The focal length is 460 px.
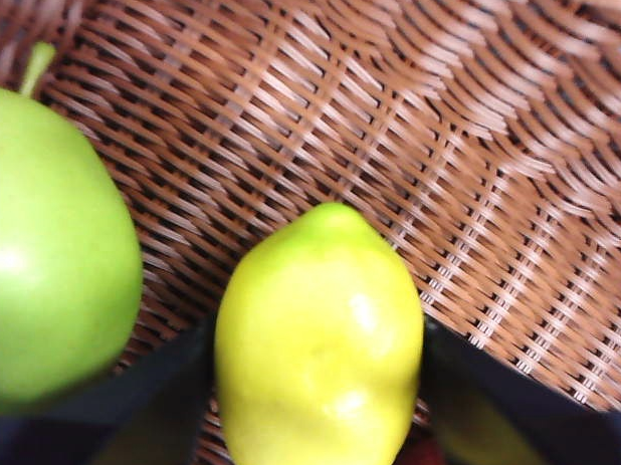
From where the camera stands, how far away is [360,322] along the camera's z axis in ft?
0.329

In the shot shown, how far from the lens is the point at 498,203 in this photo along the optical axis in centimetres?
15.2

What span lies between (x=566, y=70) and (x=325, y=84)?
2.64 inches

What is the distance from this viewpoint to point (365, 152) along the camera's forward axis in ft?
0.487

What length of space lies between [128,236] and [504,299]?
12.3cm

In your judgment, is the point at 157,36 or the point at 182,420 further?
the point at 157,36

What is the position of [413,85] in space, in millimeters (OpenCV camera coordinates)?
(32, -45, 141)

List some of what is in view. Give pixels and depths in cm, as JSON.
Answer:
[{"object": "round green apple", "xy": [53, 244], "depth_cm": 9.6}, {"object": "bright yellow oval lemon", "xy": [318, 341], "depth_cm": 10.0}]

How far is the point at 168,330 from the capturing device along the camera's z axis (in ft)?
0.509

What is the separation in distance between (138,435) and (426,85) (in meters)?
0.120

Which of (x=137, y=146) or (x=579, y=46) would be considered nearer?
(x=579, y=46)

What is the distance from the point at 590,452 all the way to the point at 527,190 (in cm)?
10.5

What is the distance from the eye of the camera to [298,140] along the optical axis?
0.482ft

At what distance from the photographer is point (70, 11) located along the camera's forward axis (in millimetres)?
132

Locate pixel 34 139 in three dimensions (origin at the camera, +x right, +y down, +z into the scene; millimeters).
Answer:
(-61, -21, 102)

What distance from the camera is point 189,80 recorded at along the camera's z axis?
14.3cm

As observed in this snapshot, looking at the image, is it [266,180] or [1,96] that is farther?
[266,180]

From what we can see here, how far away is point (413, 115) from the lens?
0.147 meters
